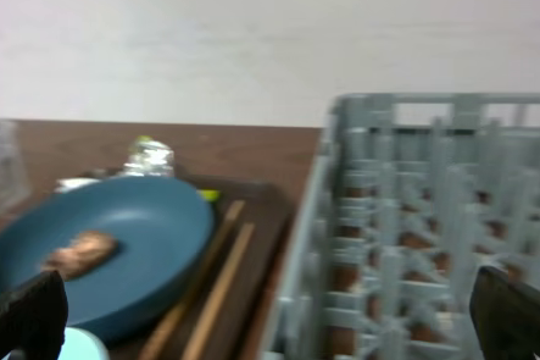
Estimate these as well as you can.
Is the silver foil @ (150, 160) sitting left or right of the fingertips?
left
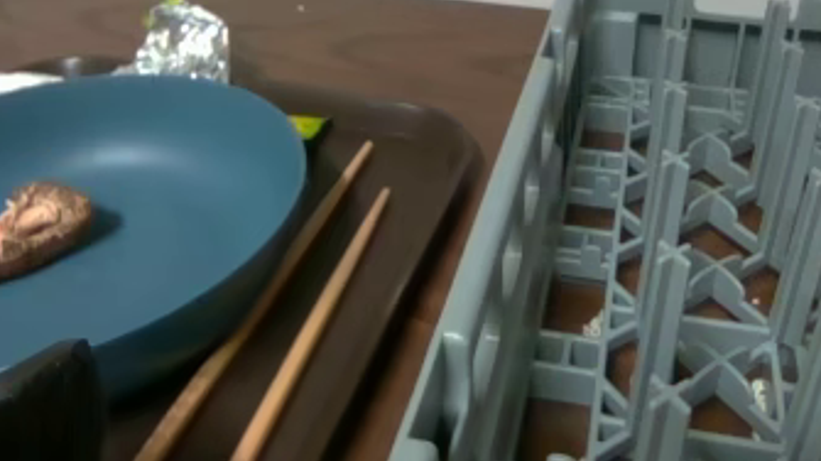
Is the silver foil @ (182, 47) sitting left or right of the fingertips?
left
